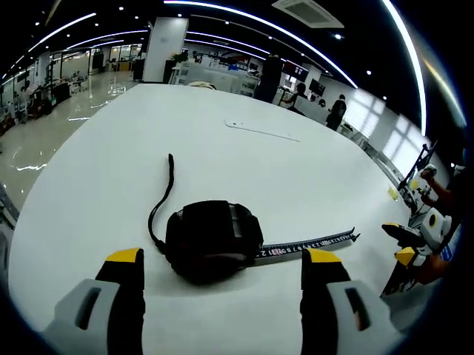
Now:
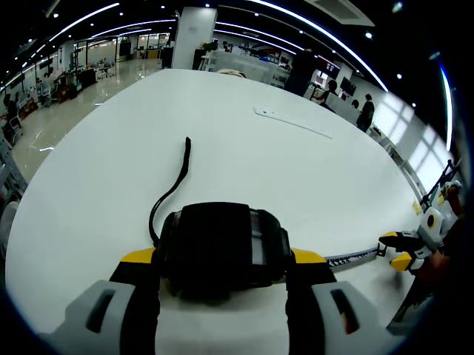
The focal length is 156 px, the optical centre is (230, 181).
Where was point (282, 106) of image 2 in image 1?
[251, 116]
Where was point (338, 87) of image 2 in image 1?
[307, 89]
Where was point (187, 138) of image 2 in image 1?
[170, 155]
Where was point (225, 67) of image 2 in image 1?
[196, 79]
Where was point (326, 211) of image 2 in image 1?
[295, 205]
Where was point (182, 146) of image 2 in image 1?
[165, 161]
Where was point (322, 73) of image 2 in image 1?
[291, 77]
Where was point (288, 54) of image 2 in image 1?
[257, 60]
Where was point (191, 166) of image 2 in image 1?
[176, 178]
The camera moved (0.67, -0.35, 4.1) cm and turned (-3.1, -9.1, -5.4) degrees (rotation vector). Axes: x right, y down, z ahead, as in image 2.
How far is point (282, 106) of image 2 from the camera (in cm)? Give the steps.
In image 1: (251, 116)
Lens distortion: too large to triangulate
Depth: about 52.3 cm
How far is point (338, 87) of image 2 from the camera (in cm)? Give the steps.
In image 1: (307, 89)
Lens distortion: too large to triangulate
Depth: about 265.4 cm
